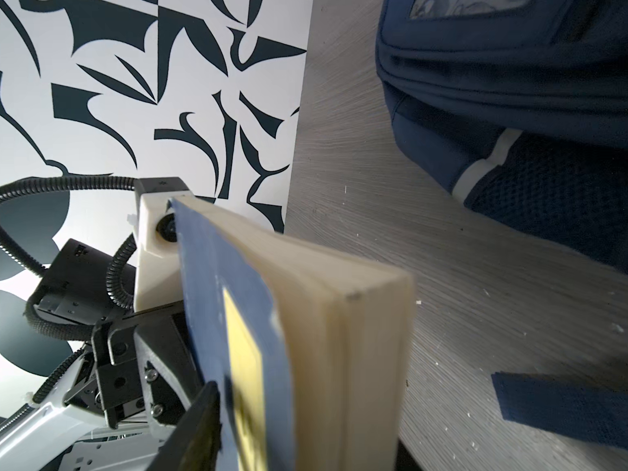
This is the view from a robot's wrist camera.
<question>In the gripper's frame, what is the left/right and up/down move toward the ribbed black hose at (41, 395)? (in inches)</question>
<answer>left 10.3 inches, then down 7.0 inches</answer>
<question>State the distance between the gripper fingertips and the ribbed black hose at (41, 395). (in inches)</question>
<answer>13.3 inches</answer>
